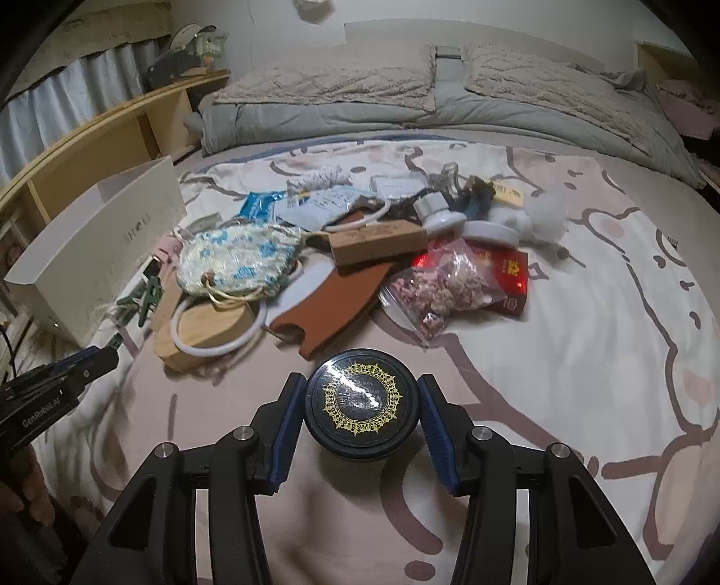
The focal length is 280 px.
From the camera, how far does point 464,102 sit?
0.566 metres

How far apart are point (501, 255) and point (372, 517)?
0.195 metres

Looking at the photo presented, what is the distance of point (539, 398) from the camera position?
0.136 metres

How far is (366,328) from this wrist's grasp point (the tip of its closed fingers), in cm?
6.6

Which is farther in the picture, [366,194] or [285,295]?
[366,194]

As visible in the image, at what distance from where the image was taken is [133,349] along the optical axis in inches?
7.90

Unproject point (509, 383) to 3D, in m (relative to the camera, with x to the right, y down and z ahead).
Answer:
(0.089, 0.044, 0.147)

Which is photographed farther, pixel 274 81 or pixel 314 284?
pixel 274 81

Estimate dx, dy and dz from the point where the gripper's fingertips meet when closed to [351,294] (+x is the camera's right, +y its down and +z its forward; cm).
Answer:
(-0.8, -4.7, 5.7)

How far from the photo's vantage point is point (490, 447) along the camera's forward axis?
0.068m

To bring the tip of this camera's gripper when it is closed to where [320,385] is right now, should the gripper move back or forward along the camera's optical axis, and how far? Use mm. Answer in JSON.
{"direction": "back", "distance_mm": 23}

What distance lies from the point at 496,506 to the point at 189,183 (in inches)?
24.48

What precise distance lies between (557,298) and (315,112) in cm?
75.2

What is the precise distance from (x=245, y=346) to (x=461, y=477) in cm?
16.9

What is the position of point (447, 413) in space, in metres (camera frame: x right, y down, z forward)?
(0.029, 0.035, 0.088)

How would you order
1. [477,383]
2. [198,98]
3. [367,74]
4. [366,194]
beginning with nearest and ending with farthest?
1. [477,383]
2. [366,194]
3. [367,74]
4. [198,98]

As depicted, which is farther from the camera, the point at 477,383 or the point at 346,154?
the point at 346,154

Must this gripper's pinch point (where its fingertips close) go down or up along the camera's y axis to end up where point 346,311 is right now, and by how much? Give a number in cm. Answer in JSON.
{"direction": "up", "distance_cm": 3.5}

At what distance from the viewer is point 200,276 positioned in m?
0.204

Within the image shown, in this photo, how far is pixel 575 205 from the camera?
0.280m

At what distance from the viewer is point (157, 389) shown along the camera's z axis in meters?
0.171

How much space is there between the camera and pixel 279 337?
191 millimetres

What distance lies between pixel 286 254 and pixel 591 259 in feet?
0.974

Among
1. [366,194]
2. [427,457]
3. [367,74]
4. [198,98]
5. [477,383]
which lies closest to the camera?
[427,457]

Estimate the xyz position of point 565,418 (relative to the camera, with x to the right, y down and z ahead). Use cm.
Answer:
(12.0, 6.4, 12.2)

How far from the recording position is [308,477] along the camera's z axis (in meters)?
0.125

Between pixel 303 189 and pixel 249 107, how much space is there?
1.934 ft
